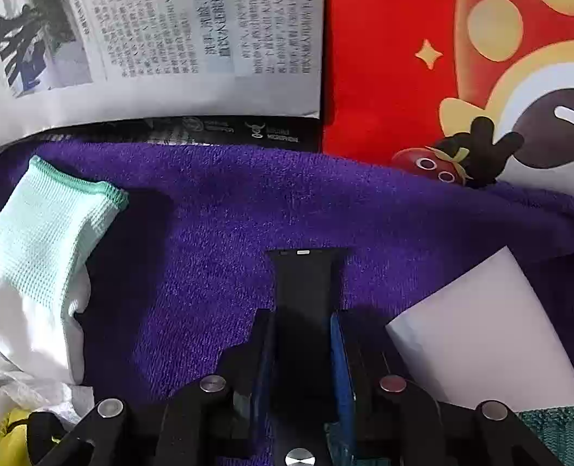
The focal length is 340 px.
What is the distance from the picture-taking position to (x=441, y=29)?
0.075m

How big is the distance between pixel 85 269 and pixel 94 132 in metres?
0.067

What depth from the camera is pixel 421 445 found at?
54 millimetres

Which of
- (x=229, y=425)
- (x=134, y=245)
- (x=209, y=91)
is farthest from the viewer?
(x=134, y=245)

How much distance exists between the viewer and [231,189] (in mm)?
132

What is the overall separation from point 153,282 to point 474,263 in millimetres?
135

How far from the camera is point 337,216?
12.8 centimetres

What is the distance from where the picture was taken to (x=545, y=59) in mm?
66

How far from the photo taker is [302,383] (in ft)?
0.378

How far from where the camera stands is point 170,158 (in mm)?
129

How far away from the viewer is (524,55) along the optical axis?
69mm

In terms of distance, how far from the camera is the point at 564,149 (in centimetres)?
8.6

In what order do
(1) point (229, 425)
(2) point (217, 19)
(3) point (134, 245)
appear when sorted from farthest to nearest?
(3) point (134, 245) → (2) point (217, 19) → (1) point (229, 425)

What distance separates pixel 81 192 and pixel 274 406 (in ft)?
0.391

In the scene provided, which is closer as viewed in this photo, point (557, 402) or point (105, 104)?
point (557, 402)

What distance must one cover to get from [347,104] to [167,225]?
92 millimetres

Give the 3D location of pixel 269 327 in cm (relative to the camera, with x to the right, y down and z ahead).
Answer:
(-0.6, 3.1, 10.8)

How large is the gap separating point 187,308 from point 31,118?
128mm

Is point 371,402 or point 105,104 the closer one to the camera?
point 371,402

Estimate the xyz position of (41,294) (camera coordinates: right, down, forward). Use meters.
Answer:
(-0.099, 0.025, 0.107)

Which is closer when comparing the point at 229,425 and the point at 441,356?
the point at 229,425

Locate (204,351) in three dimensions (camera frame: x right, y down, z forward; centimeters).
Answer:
(-3.3, 4.7, 12.6)

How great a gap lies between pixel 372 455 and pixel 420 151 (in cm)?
10.3
